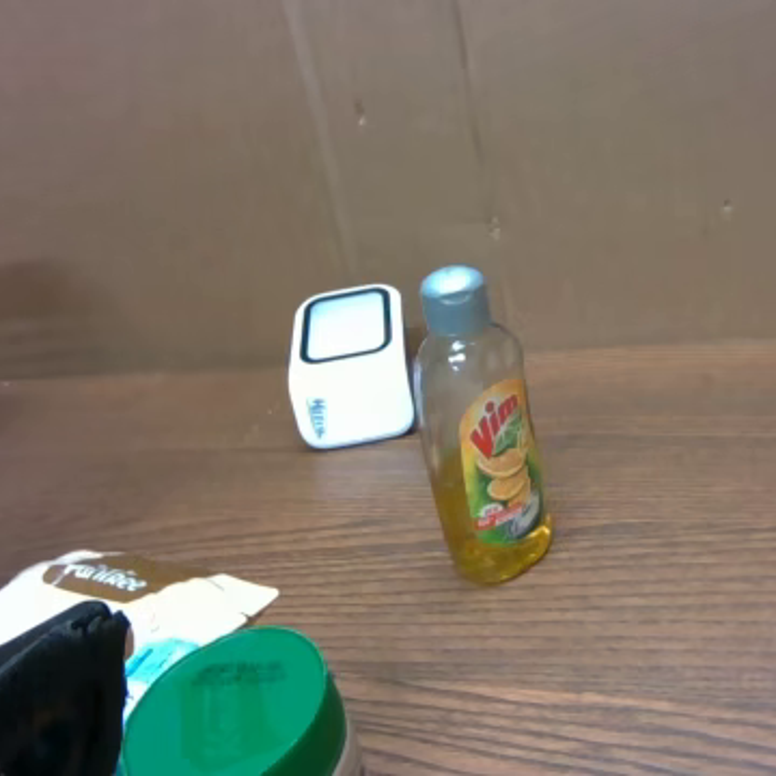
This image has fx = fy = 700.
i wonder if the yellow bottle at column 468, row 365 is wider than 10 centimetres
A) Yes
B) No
B) No
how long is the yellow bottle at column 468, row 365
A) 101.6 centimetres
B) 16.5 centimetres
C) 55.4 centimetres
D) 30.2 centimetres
B) 16.5 centimetres
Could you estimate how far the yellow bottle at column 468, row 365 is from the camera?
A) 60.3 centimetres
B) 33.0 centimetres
B) 33.0 centimetres
